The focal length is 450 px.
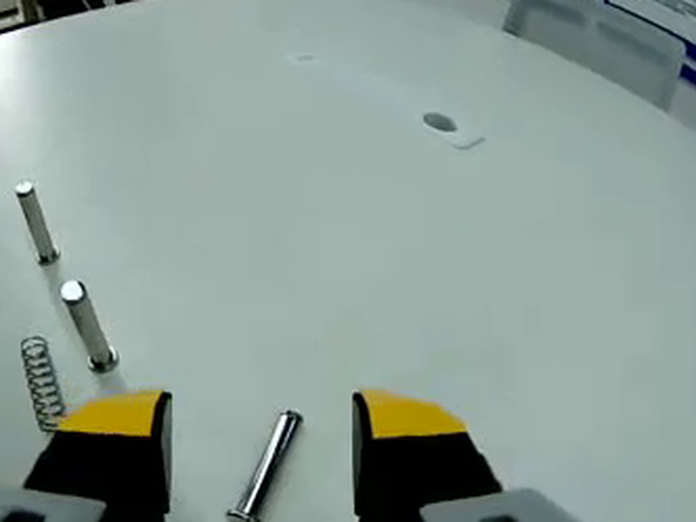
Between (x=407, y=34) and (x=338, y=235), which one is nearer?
(x=338, y=235)

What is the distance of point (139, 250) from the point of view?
0.850ft

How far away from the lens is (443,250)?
0.308m

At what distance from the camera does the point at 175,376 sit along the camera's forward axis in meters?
0.206

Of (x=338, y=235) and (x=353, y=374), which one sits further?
(x=338, y=235)

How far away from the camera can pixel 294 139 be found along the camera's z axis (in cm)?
38.1

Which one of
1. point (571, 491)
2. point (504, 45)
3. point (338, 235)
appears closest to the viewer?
point (571, 491)

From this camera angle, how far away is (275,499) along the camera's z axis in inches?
6.86

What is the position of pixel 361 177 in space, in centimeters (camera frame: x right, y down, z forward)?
(1.2, -6.7, 35.5)

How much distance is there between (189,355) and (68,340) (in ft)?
0.226

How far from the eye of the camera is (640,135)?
0.564 m

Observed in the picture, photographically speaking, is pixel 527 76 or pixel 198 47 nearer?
pixel 198 47

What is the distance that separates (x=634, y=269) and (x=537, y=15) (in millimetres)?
749

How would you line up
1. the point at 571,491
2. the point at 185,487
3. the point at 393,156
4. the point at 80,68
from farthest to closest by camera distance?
the point at 80,68 → the point at 393,156 → the point at 571,491 → the point at 185,487

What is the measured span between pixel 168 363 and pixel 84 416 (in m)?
0.130

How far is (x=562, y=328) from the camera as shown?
0.893ft

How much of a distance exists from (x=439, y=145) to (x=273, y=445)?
0.321m

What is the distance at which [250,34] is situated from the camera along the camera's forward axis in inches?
23.06

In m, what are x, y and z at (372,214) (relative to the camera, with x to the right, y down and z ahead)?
(0.018, -0.033, 0.324)

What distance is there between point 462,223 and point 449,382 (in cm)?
14.1

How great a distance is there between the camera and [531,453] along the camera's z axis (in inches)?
8.13

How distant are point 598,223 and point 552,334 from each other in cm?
16.2

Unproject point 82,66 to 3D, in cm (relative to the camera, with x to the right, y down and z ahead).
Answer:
(-33.4, -24.3, 44.9)
